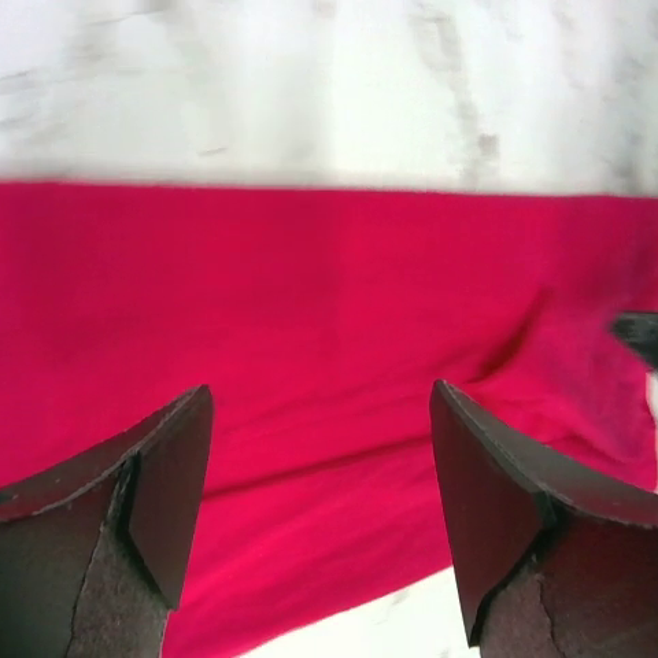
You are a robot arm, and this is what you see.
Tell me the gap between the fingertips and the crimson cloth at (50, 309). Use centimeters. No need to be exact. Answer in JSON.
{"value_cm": 11}
